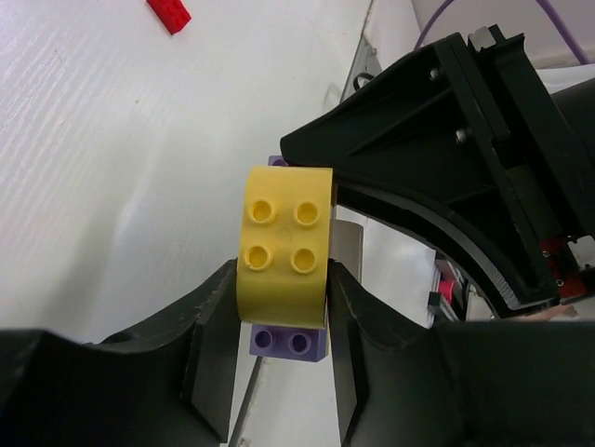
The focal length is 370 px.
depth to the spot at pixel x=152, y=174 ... 23.4 cm.
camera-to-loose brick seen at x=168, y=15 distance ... 23.1 cm.
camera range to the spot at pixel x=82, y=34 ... 19.6 cm.
